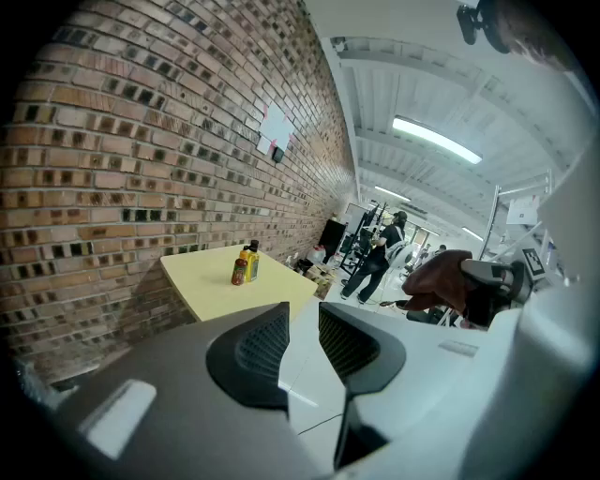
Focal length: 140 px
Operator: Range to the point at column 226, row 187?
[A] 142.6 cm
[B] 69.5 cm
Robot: B
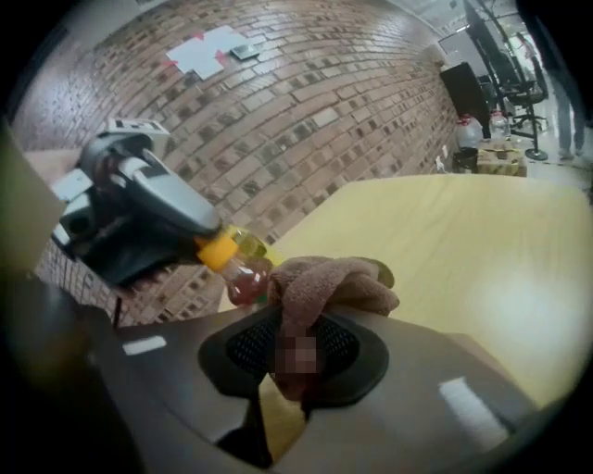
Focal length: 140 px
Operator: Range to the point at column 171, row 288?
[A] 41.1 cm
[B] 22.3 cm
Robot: A
